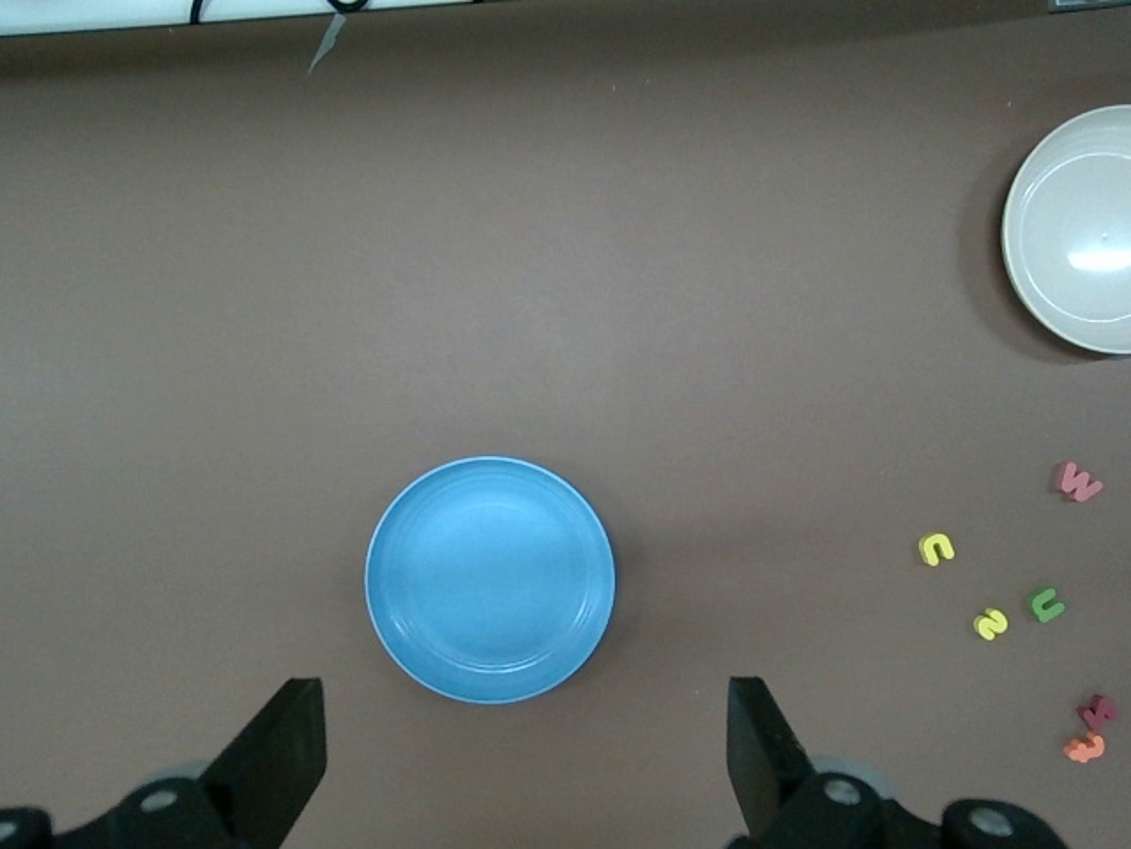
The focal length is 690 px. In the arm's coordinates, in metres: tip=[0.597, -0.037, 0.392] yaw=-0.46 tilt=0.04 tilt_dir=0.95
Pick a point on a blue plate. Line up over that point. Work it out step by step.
Blue plate: pixel (490, 579)
Where the gripper would land: (556, 486)
Gap right in the picture ≈ -0.055 m
Gap up in the picture ≈ -0.078 m
Picture right, in the arm's axes = (cos(yaw), sin(yaw)) = (cos(-0.46), sin(-0.46)) = (0.896, -0.444)
Picture up, in the arm's axes = (-sin(yaw), cos(yaw)) = (0.444, 0.896)
Move = gap right · picture right + gap up · picture up = -0.055 · (0.896, -0.444) + (-0.078) · (0.444, 0.896) = (-0.084, -0.045) m
New position = tip + move = (0.597, -0.037) + (-0.084, -0.045) = (0.513, -0.082) m
Distance to move = √((-0.084)² + (-0.045)²) = 0.095 m
Lined up already (within 0.02 m)? 0.095 ≥ 0.02, so no
